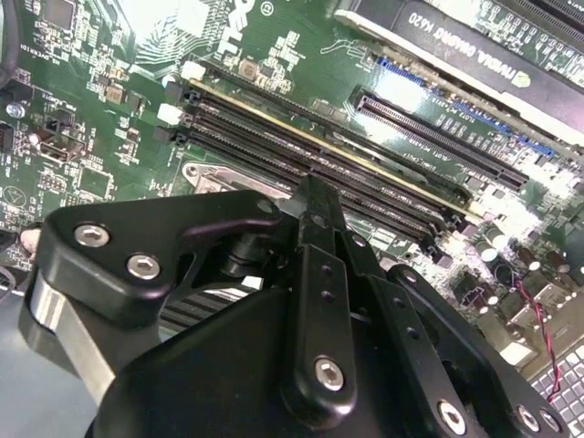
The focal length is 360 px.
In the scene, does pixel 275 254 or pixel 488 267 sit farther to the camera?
pixel 488 267

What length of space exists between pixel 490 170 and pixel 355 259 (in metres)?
0.10

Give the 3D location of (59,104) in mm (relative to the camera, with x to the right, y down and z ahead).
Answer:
(-111, -54, 172)

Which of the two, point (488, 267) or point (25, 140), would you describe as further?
point (488, 267)

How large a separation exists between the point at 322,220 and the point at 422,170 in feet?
0.26

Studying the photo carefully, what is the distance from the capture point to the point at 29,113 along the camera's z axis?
0.17 meters

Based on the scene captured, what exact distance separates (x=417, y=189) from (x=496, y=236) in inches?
2.09

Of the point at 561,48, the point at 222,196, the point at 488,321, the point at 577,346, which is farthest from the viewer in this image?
the point at 488,321

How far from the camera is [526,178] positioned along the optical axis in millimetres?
169

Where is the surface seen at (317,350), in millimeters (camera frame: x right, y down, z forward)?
(5, 25, 67)

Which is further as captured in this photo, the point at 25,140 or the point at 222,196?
the point at 25,140

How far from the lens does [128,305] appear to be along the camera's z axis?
0.218ft

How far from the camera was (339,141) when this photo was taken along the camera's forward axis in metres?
0.17

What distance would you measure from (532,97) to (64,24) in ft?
0.59

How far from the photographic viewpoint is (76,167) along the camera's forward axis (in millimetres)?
187

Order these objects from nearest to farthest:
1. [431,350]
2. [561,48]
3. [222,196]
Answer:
[431,350] < [222,196] < [561,48]

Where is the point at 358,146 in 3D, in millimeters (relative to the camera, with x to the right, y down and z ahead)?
(32, -34, 174)

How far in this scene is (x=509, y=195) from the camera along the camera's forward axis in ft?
0.60

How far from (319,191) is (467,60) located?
0.231 feet

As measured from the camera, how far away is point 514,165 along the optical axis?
0.18 m

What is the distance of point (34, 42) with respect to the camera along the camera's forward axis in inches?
6.27

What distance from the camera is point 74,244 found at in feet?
0.22

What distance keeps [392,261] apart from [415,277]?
0.08 meters
